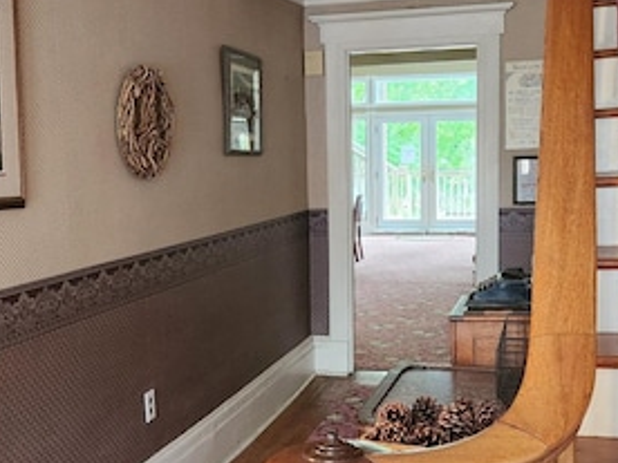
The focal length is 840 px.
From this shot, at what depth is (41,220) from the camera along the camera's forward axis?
7.70 feet

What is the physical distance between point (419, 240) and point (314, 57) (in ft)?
26.1

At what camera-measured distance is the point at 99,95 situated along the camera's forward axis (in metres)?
2.63

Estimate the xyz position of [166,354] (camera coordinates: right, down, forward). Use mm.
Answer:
(-525, 454, 3100)

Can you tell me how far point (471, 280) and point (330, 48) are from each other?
414 cm

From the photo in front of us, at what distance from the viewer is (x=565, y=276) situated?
1163mm

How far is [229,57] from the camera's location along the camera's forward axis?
3.69m

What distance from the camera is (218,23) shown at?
3.61 metres

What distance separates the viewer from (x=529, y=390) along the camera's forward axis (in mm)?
1087

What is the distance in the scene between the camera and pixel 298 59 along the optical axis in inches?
187

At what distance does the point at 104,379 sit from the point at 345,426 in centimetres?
162

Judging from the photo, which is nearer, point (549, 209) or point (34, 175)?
point (549, 209)

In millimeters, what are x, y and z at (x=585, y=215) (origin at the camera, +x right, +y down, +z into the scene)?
(390, -22, 1198)

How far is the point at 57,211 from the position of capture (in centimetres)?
242

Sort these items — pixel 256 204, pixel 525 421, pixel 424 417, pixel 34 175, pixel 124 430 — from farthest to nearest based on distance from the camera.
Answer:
pixel 256 204 → pixel 124 430 → pixel 34 175 → pixel 424 417 → pixel 525 421

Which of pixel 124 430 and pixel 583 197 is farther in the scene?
pixel 124 430

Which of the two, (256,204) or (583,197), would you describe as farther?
(256,204)

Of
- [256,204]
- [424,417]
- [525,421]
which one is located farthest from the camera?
[256,204]

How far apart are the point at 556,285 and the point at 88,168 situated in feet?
5.77

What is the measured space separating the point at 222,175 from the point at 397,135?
31.7 feet

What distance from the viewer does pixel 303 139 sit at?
15.8ft

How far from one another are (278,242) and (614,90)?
2254 mm

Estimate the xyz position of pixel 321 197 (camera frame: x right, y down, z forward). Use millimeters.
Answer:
(70, -196, 4913)
